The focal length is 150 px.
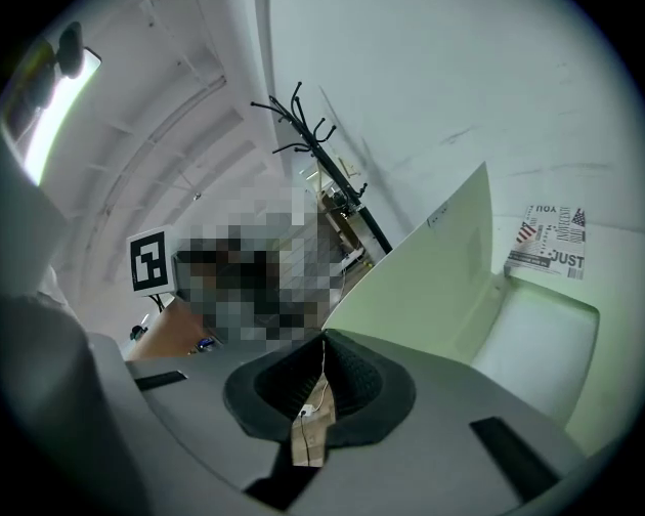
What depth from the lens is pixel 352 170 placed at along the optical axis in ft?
3.167

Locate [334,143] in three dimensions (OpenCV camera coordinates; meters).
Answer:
(0.080, -0.767, 0.898)

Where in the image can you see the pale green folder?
[445, 264]

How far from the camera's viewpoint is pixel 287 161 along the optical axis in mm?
2562

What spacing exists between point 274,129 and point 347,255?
211.4 cm

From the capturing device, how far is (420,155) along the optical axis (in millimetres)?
468

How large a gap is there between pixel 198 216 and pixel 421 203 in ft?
11.477

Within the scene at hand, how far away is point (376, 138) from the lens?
58.9 centimetres

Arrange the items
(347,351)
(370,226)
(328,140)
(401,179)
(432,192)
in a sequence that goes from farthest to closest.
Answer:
(328,140) > (370,226) > (401,179) > (432,192) > (347,351)

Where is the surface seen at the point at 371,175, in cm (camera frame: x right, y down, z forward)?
(29.2, -49.2, 83.9)

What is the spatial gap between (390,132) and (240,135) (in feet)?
12.323

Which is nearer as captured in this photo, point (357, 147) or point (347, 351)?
point (347, 351)

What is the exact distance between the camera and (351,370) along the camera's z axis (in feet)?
0.247

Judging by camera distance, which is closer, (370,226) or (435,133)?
(435,133)

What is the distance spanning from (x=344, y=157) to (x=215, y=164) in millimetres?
3339

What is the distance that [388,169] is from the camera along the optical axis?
26.81 inches

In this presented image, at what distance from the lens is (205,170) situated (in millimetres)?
2613

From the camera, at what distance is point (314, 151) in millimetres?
669
